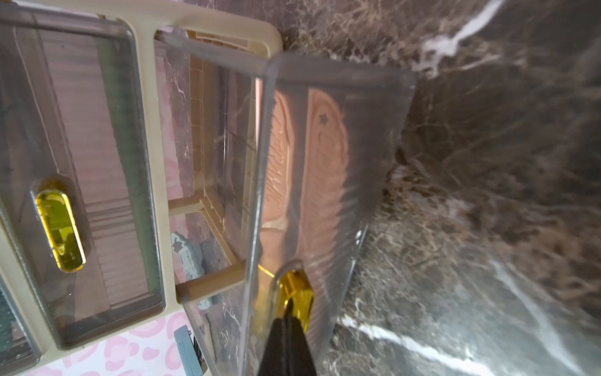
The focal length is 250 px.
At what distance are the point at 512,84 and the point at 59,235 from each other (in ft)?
0.645

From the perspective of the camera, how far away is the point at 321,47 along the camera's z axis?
142 mm

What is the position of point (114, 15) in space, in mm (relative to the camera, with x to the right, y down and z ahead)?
(-70, -60, 90)

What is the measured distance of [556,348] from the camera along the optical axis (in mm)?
81

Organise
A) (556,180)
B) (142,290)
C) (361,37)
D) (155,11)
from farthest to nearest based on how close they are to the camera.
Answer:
(142,290), (361,37), (155,11), (556,180)

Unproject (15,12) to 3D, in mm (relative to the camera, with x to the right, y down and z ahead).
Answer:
(-96, -55, 78)

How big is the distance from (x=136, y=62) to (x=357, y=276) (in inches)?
5.76

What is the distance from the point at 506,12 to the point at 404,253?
0.286 feet

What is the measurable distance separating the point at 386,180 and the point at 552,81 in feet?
0.196

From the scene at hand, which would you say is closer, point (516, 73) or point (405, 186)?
point (516, 73)

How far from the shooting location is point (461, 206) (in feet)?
0.317

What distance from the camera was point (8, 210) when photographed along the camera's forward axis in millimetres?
103

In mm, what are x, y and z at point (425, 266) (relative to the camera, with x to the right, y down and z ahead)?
(53, 31, 111)

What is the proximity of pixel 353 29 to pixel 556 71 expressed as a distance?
79 mm

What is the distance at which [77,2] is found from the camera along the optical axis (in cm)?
8.2

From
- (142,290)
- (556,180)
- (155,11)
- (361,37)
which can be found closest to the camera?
(556,180)

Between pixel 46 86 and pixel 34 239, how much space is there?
71 mm

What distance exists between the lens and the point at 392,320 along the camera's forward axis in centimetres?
12.9

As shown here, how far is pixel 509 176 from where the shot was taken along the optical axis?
0.085m

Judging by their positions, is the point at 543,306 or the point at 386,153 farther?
the point at 386,153

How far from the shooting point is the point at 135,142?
11.9 centimetres

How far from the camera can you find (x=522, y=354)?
88 millimetres

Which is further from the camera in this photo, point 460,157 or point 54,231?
point 54,231
